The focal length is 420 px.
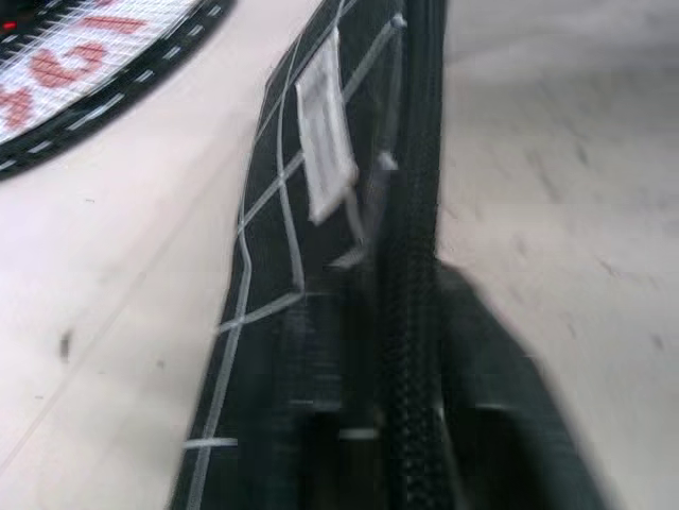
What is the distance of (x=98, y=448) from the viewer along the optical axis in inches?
5.72

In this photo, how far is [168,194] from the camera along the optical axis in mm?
219

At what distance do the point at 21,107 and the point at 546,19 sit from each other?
1.214ft

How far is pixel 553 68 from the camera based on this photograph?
0.599 ft

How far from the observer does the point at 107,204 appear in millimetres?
231

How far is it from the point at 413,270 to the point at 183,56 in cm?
28.6

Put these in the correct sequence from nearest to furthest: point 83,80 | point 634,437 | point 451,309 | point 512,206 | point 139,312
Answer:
point 451,309 < point 634,437 < point 512,206 < point 139,312 < point 83,80

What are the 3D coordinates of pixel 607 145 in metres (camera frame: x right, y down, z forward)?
(0.099, -0.041, 0.153)

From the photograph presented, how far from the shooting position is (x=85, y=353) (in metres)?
0.173

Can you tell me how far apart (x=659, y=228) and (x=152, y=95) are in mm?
301

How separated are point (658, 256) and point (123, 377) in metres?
0.189

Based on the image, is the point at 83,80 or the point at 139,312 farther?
the point at 83,80

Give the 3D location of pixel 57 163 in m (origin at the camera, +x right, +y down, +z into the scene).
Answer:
(-0.189, -0.062, 0.276)

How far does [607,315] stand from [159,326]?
159mm

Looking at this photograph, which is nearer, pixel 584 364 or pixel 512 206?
pixel 584 364

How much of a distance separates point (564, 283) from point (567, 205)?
0.032 meters

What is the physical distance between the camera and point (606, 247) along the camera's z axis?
0.430ft

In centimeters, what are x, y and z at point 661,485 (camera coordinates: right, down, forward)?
(7.2, 5.1, 9.3)

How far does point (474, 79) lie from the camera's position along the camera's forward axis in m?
0.194

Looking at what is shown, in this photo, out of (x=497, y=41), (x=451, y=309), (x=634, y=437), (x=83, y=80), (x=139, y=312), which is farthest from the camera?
(x=83, y=80)

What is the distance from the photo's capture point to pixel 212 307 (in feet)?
0.548

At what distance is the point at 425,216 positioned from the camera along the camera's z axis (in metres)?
0.072

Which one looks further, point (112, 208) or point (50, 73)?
point (50, 73)
